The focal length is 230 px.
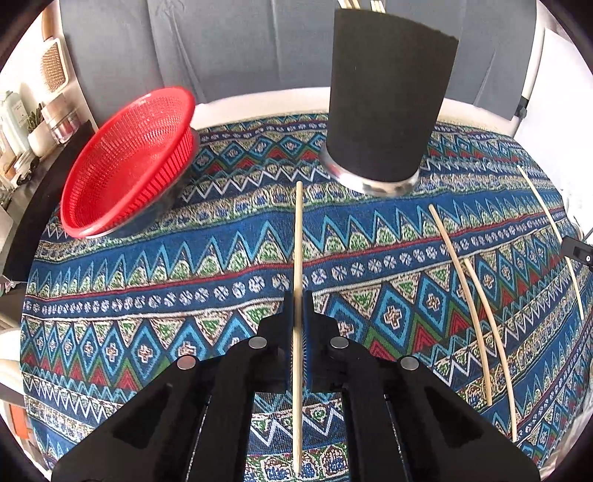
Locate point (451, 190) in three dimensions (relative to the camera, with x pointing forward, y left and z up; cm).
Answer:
(21.3, -17.8, 5.8)

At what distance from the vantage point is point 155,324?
141 millimetres

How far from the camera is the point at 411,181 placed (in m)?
0.21

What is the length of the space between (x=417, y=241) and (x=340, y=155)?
0.11 m

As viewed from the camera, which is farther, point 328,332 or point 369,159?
point 369,159

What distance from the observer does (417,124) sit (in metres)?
0.15

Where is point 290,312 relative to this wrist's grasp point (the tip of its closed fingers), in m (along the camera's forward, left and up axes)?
(-0.031, 0.002, 0.003)

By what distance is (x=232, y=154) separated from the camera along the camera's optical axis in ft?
0.82

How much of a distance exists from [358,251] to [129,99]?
46.9cm

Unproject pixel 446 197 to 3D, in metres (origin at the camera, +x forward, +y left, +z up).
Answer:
(0.205, -0.163, 0.048)

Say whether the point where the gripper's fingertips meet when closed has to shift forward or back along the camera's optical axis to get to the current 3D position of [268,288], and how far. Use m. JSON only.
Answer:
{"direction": "forward", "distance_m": 0.026}

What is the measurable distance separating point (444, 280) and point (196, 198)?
0.787ft

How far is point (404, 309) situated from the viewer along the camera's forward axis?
14.7 cm

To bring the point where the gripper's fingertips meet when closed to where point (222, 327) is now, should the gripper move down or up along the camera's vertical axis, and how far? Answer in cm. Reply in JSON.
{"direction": "down", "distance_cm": 2.4}

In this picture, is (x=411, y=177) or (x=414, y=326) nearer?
(x=414, y=326)

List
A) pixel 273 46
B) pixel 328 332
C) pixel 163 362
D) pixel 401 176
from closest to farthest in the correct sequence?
1. pixel 328 332
2. pixel 163 362
3. pixel 401 176
4. pixel 273 46

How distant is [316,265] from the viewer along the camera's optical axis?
0.549ft

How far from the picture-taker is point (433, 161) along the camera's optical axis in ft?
0.78

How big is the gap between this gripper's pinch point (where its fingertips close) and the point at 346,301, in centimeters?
4.2

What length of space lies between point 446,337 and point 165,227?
256 millimetres

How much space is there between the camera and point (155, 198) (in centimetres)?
14.9

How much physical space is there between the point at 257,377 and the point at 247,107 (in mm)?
413

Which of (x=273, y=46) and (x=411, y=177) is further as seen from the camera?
(x=273, y=46)

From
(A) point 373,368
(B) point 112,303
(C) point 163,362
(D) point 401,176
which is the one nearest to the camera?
(A) point 373,368

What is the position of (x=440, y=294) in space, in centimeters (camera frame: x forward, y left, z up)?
(15.1, -11.4, -4.1)

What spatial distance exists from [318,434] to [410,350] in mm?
83

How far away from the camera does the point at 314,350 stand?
79 millimetres
